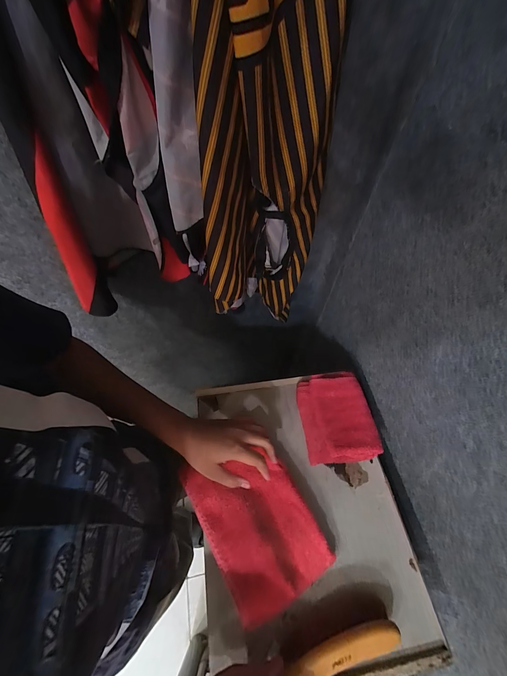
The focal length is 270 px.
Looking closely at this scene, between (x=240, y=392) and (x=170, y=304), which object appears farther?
(x=170, y=304)

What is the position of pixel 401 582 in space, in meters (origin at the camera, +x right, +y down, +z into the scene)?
(0.204, 0.336, 0.375)

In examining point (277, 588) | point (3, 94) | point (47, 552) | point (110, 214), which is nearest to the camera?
point (47, 552)

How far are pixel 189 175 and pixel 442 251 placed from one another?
30.4cm

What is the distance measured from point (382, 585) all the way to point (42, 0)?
0.70 metres

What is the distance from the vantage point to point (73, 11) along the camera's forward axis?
0.20 m

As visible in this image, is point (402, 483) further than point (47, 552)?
Yes

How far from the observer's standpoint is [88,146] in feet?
1.03

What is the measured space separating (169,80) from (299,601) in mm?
594

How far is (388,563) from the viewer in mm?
386

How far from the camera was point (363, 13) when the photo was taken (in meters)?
0.28

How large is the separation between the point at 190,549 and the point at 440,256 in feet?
3.08

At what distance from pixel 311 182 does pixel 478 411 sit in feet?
1.09

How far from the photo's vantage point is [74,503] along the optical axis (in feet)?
0.66

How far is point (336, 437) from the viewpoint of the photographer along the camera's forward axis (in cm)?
43.1

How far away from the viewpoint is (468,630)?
37.1 centimetres

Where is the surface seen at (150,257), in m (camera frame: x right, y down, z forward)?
(-0.186, -0.145, 0.493)

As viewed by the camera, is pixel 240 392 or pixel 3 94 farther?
pixel 240 392

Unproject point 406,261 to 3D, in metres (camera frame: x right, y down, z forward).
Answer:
(0.215, -0.108, 0.383)

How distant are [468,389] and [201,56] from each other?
1.504 feet

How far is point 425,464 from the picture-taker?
1.335 ft

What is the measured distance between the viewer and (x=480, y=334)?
0.969 ft

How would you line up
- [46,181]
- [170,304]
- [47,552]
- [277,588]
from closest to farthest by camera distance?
[47,552] < [46,181] < [277,588] < [170,304]
